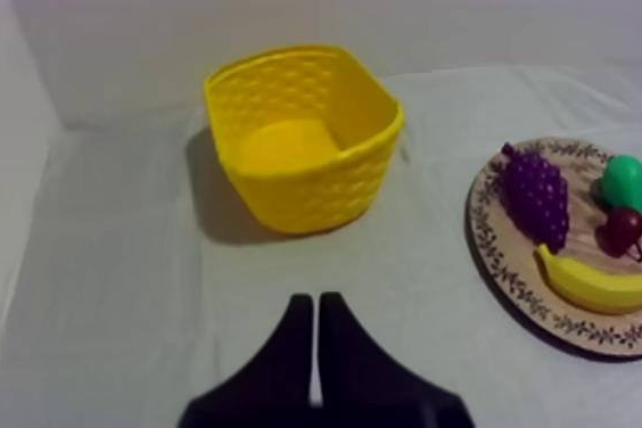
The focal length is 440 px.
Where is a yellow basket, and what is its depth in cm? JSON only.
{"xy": [305, 115], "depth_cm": 61.0}
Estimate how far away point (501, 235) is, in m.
0.45
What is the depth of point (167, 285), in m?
0.45
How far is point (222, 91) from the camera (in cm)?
53.4
